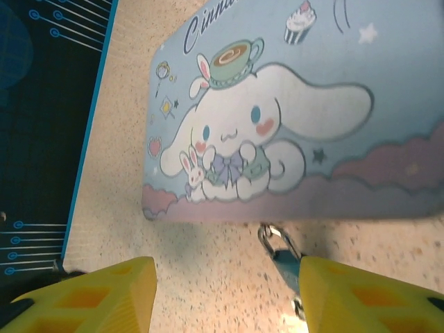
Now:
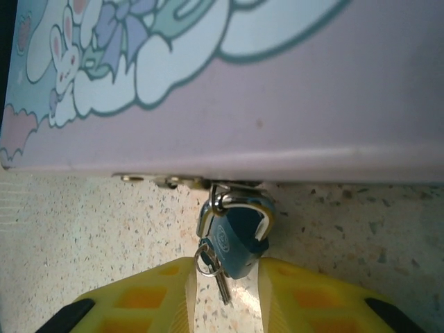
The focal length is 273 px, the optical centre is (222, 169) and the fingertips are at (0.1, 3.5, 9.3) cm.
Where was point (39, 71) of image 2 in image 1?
[173, 171]
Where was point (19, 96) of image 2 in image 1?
[157, 181]
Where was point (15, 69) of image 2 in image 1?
[150, 165]
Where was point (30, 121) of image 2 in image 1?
[170, 196]
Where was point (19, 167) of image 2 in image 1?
[163, 220]
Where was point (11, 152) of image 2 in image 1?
[155, 211]
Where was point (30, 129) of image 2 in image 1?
[171, 200]
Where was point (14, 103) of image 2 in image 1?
[152, 184]
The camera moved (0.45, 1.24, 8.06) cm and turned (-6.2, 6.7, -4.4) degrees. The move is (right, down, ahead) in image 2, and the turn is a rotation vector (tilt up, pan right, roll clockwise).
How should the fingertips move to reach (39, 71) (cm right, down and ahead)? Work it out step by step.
Match in image 1: (173, 171)
Lens distortion: small
Corrected for the turn = (173, 171) rotated by (6.2, -6.7, 4.4) degrees = (140, 136)
Parallax in x = 140 - 39 = 101 px
Pixels from centre = 140 - 222 = -82 px
Depth = (focal length × move right - pixels from centre × move ahead) / parallax = (273 × 0.45 - (-82) × 8.06) / 101 = (122.85 - (-660.92)) / 101 = 783.77 / 101 = 7.8 cm
Right of the camera = (x - centre x) × depth / focal length = (39 - 222) × 7.8 / 273 = -5.2 cm
Down from the camera = (y - centre y) × depth / focal length = (71 - 169) × 7.8 / 273 = -2.8 cm
From the fingertips = (right, down, depth) - fingertips = (-5.2, -2.8, 7.8) - (0.1, 3.5, 9.3) = (-5.3, -6.3, -1.5) cm
If I closed now, would that point be between the fingertips? no
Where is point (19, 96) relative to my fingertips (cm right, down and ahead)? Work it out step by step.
Match in image 1: (157, 181)
Lens distortion: small
Corrected for the turn = (157, 181) rotated by (6.2, -6.7, 4.4) degrees = (122, 145)
Parallax in x = 122 - 19 = 103 px
Pixels from centre = 122 - 222 = -100 px
Depth = (focal length × move right - pixels from centre × move ahead) / parallax = (273 × 0.45 - (-100) × 8.06) / 103 = (122.85 - (-806)) / 103 = 928.85 / 103 = 9.0 cm
Right of the camera = (x - centre x) × depth / focal length = (19 - 222) × 9.0 / 273 = -6.7 cm
Down from the camera = (y - centre y) × depth / focal length = (96 - 169) × 9.0 / 273 = -2.4 cm
From the fingertips = (right, down, depth) - fingertips = (-6.7, -2.4, 9.0) - (0.1, 3.5, 9.3) = (-6.8, -5.9, -0.3) cm
If I closed now, would that point be between the fingertips? no
